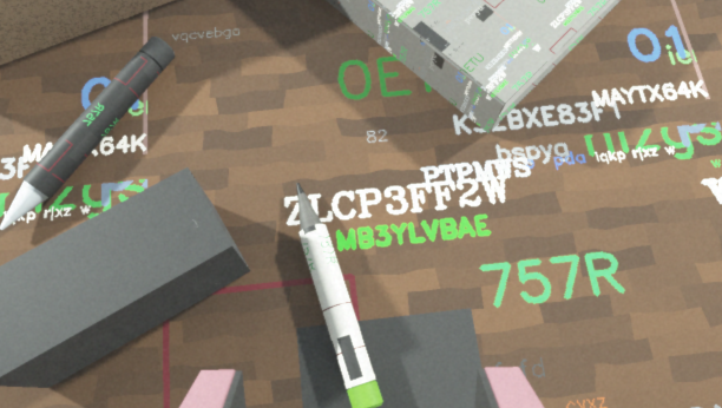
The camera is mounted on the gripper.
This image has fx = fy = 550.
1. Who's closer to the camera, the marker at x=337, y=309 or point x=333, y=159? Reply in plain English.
Of the marker at x=337, y=309 and point x=333, y=159, nearest the camera position is the marker at x=337, y=309.
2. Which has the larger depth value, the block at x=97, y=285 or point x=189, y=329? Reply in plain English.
Of the two, the block at x=97, y=285 and point x=189, y=329, the farther is point x=189, y=329.
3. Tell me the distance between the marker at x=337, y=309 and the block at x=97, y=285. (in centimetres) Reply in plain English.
The vector from the marker at x=337, y=309 to the block at x=97, y=285 has a length of 9.1 centimeters.
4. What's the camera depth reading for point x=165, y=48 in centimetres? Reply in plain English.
Looking through the camera, point x=165, y=48 is about 26.4 centimeters away.
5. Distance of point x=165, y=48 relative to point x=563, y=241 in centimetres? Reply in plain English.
A straight line from point x=563, y=241 to point x=165, y=48 would be 20.7 centimeters long.
